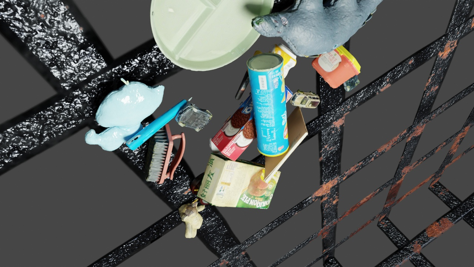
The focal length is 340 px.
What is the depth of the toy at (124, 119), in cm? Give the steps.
Edge pixels: (86, 142), (164, 86)
Real span across the view ≈ 17.0 cm
Apparent span = sqrt((164 - 86)^2 + (142 - 86)^2) = 96 px
Distance = focal length * real span / apparent span = 340 * 17.0 / 96 = 60.2 cm
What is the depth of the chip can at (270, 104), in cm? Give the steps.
Edge pixels: (264, 53), (271, 157)
Real span across the view ≈ 21.3 cm
Apparent span = sqrt((271 - 264)^2 + (157 - 53)^2) = 104 px
Distance = focal length * real span / apparent span = 340 * 21.3 / 104 = 69.6 cm
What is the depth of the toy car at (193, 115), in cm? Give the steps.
Edge pixels: (178, 111), (207, 124)
Real span across the view ≈ 6.4 cm
Apparent span = sqrt((207 - 178)^2 + (124 - 111)^2) = 32 px
Distance = focal length * real span / apparent span = 340 * 6.4 / 32 = 68.0 cm
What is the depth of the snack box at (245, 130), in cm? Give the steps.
Edge pixels: (286, 86), (224, 156)
Real span across the view ≈ 21.3 cm
Apparent span = sqrt((286 - 224)^2 + (156 - 86)^2) = 94 px
Distance = focal length * real span / apparent span = 340 * 21.3 / 94 = 77.0 cm
